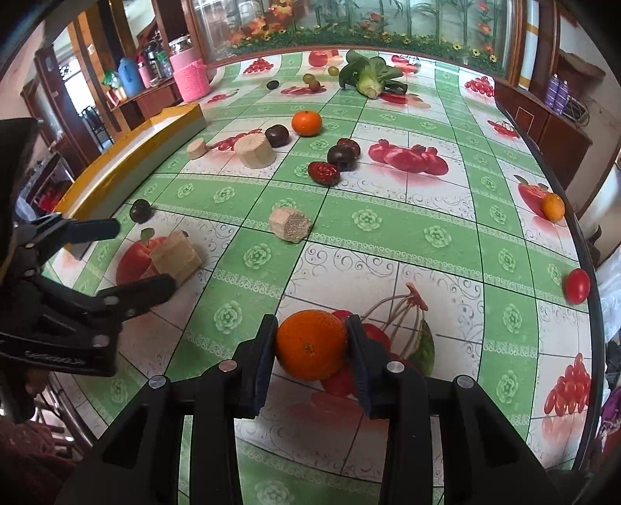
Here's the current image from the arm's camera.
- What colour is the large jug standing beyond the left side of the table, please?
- The jug is pink.
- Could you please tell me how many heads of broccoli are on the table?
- There is one head of broccoli on the table.
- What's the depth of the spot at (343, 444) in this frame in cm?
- 9.9 centimeters
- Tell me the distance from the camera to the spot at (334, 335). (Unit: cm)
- 9.7 centimeters
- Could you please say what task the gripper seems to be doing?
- Picking up an orange.
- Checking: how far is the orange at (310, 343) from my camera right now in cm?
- 9.3 centimeters
